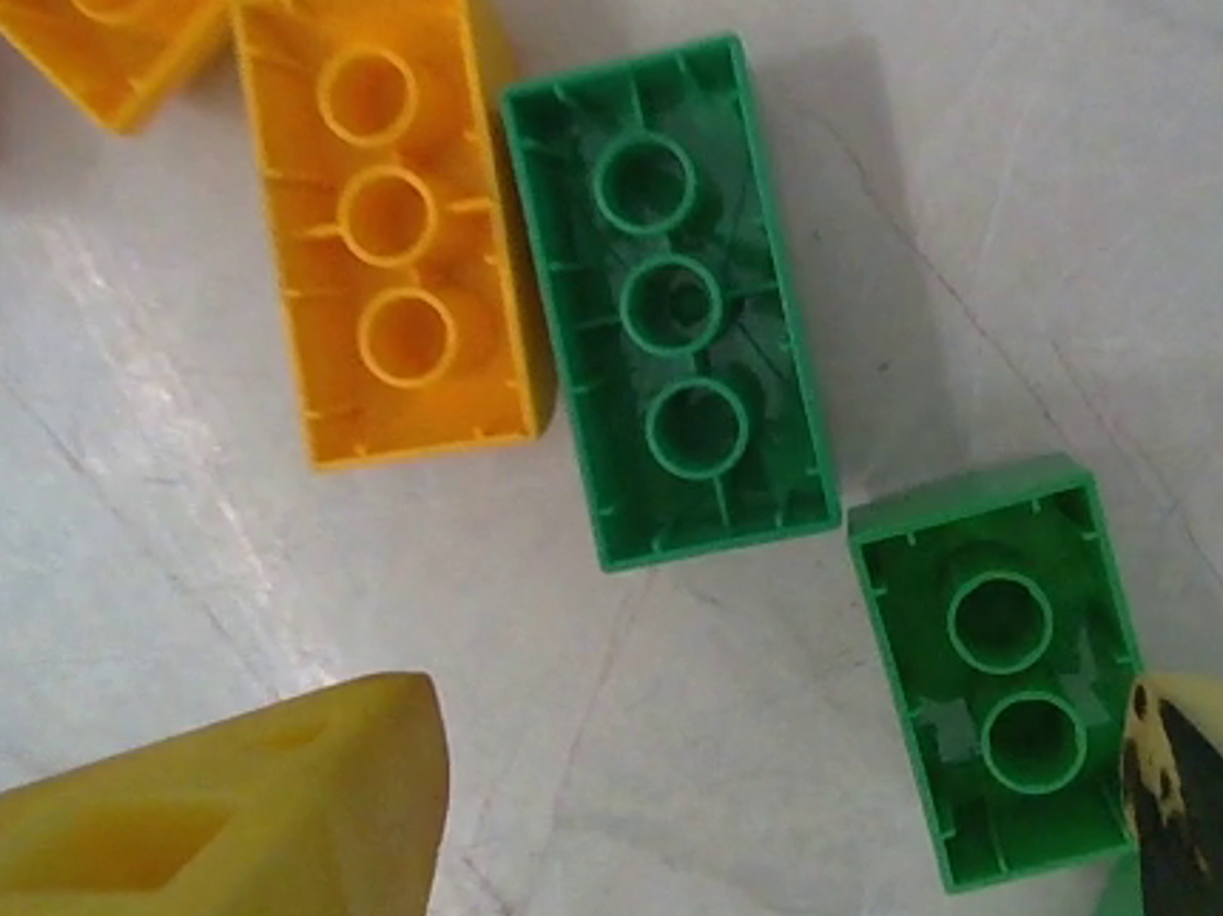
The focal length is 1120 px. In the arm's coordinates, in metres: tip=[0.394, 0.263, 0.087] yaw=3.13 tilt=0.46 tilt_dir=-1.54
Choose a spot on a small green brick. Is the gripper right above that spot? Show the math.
Small green brick: at (996, 672)
Where the gripper would land: (792, 553)
Gap right in the picture: about 0.026 m
Gap up in the picture: about -0.012 m
Picture right, in the arm's axes = (cos(yaw), sin(yaw)) = (cos(3.13), sin(3.13)) = (-1.000, 0.012)
Picture up, in the arm's axes = (-sin(yaw), cos(yaw)) = (-0.012, -1.000)
Move = gap right * picture right + gap up * picture up = 0.026 * (-1.000, 0.012) + (-0.012) * (-0.012, -1.000) = (-0.026, 0.012) m
Target = tip + move = (0.394, 0.263) + (-0.026, 0.012) = (0.368, 0.275) m
Distance to move = sqrt((-0.026)^2 + 0.012^2) = 0.029 m
Lined up (within 0.02 m)? 0.029 >= 0.02, so no
